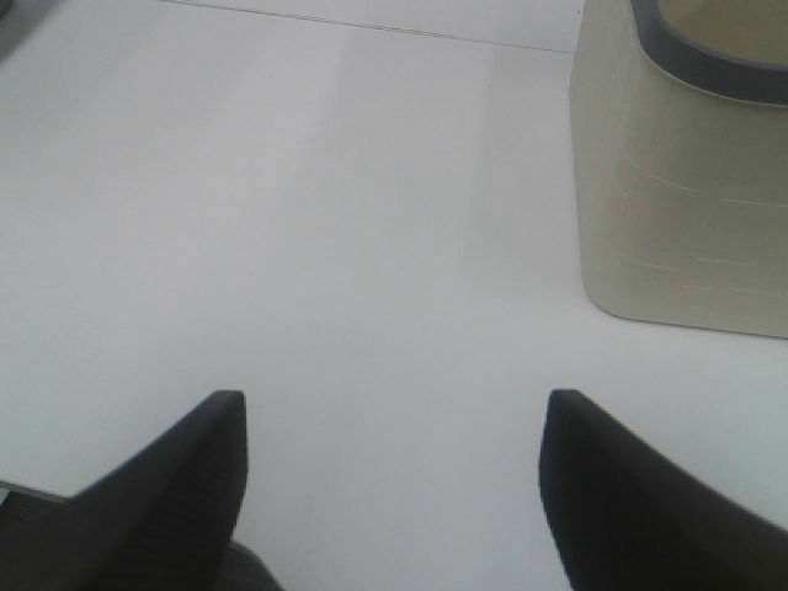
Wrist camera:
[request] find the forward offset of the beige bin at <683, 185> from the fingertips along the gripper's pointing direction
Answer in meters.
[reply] 0.223 m from the fingertips.
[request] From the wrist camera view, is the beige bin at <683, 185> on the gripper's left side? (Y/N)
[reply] N
